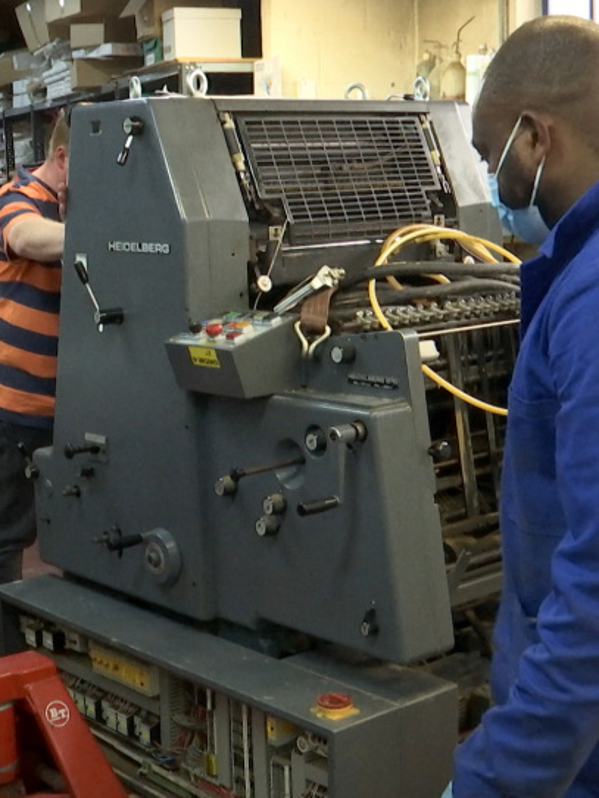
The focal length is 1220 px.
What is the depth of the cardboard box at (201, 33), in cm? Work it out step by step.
Opposite edges: (161, 33), (241, 33)
Physical size ≈ 36.4 cm
Size in pixels = 241 - 161 = 80 px
Depth = focal length * physical size / size in pixels = 1220 * 36.4 / 80 = 555.1 cm
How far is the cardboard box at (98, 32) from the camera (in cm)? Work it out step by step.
Opposite edges: (67, 35), (135, 29)
Physical size ≈ 38.4 cm
Size in pixels = sqrt((135 - 67)^2 + (35 - 29)^2) = 68 px
Depth = focal length * physical size / size in pixels = 1220 * 38.4 / 68 = 688.9 cm
